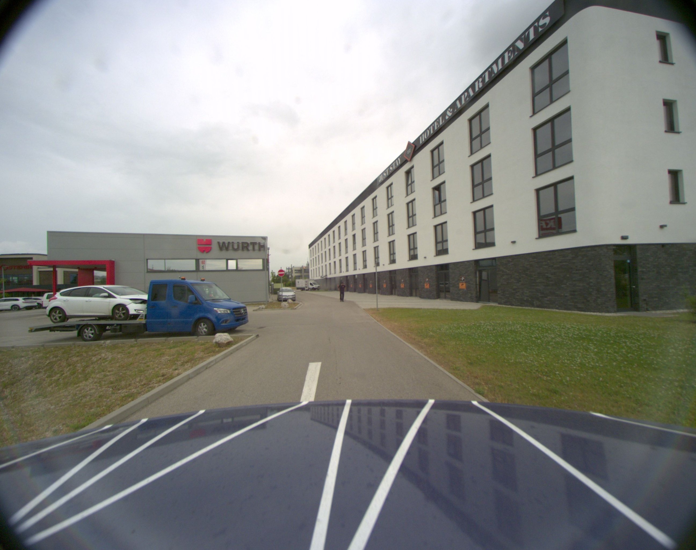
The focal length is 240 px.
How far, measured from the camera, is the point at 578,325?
837 centimetres

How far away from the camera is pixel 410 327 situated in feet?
30.3

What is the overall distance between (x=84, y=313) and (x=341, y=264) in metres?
39.3

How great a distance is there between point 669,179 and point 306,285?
56.4 m

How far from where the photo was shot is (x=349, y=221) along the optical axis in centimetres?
4129

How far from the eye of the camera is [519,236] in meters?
13.4

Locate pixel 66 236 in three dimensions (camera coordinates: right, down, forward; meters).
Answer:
(-22.77, -3.34, 19.71)

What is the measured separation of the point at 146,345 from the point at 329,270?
47.8m

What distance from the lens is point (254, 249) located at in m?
24.0

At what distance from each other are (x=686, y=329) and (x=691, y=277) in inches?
251

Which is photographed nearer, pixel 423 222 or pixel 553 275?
pixel 553 275

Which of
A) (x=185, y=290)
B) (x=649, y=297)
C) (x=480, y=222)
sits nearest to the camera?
(x=185, y=290)

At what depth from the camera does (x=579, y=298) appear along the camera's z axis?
10.9 metres

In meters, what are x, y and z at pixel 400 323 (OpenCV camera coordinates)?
(2.17, 1.95, 10.36)

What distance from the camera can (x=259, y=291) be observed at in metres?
24.1

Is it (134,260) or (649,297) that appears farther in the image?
(134,260)

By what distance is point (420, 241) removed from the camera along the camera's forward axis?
22114 millimetres

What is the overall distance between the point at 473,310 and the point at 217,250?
864 inches

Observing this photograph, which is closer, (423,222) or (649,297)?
(649,297)

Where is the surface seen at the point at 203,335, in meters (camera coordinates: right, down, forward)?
(-5.30, 2.09, 8.86)

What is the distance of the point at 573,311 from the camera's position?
36.3 feet

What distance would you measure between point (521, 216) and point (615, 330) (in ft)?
26.0

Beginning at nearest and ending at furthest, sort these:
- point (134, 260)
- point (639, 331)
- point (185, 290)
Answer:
point (639, 331) < point (185, 290) < point (134, 260)
